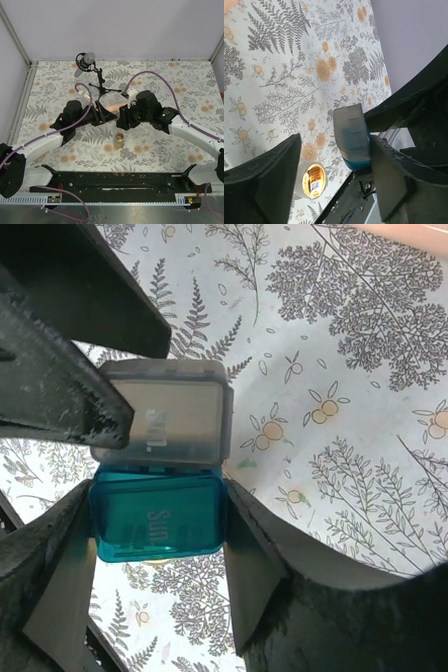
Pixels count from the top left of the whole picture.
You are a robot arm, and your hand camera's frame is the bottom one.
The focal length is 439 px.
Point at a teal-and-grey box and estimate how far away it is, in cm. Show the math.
Pixel: (159, 536)
Opposite edges: (154, 558), (166, 359)
Apparent size = sqrt((166 - 154)^2 + (558 - 359)^2) = 199 px
Actual size: about 5.7 cm
Distance from the camera = focal length * actual size / apparent size = 439 * 5.7 / 199 = 12.6 cm
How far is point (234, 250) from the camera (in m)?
0.286
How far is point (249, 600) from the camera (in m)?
0.097
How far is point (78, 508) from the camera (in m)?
0.115
